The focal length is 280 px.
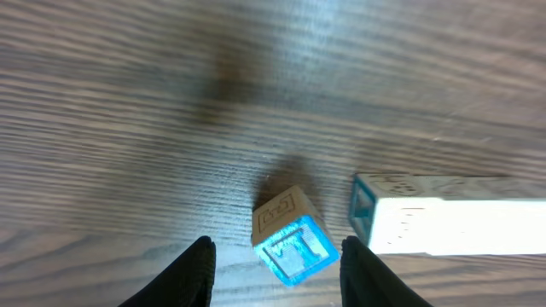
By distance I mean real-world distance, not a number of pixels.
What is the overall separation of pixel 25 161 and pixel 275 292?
0.151 meters

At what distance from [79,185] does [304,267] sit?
118 millimetres

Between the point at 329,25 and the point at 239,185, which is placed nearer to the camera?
the point at 329,25

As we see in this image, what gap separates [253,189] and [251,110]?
4.2cm

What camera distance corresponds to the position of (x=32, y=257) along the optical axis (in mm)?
150

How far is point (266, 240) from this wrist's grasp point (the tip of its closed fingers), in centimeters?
2.6

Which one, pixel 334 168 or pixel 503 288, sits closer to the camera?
pixel 334 168

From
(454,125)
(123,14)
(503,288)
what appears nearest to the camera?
(123,14)

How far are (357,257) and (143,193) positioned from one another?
112 mm

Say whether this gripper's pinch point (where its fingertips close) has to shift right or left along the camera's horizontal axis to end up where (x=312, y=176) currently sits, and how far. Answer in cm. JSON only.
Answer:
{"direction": "right", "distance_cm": 2.1}

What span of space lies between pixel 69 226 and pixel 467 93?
21.7cm

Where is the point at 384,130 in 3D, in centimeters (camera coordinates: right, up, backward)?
(5.6, 1.2, -14.1)

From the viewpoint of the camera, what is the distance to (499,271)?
0.178 m

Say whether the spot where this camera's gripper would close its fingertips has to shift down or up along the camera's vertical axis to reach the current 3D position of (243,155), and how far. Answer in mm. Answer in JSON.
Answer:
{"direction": "up", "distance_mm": 33}

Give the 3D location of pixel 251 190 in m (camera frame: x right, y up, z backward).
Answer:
(-0.012, -0.019, -0.146)

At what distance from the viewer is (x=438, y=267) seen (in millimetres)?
173

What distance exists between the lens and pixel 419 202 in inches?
4.81

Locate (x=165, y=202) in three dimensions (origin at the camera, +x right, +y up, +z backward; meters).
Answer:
(-0.057, -0.025, -0.145)

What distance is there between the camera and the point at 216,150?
0.453 ft

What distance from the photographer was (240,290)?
0.167 metres

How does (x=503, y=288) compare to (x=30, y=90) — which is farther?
(x=503, y=288)

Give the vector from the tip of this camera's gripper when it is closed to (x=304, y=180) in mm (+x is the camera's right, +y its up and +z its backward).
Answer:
(17, 20, -51)

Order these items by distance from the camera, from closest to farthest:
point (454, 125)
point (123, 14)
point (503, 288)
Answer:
point (123, 14), point (454, 125), point (503, 288)

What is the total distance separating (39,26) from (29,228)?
0.102m

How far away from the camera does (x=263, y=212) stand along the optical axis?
0.141 m

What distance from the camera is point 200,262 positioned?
0.078 m

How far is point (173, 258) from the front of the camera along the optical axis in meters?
0.156
